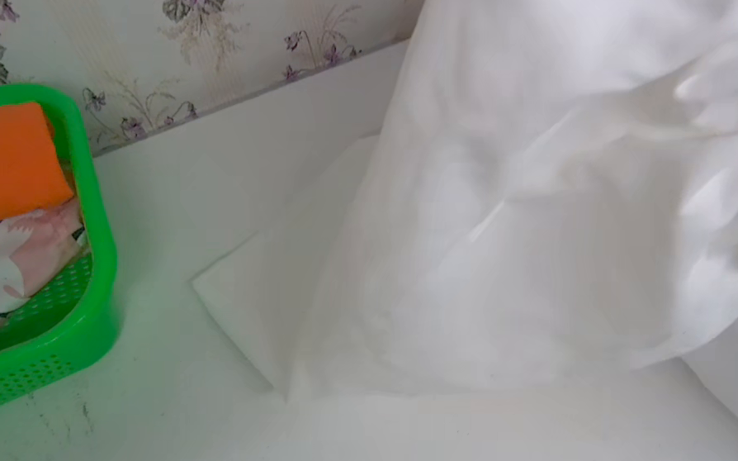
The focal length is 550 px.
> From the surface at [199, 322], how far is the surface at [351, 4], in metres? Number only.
0.374
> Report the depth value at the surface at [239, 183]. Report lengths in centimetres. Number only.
56.9
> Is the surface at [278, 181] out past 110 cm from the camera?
no
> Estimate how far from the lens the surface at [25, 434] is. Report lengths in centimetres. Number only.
44.6
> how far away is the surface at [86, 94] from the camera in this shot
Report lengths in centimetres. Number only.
58.4
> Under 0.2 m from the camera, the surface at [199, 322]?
no
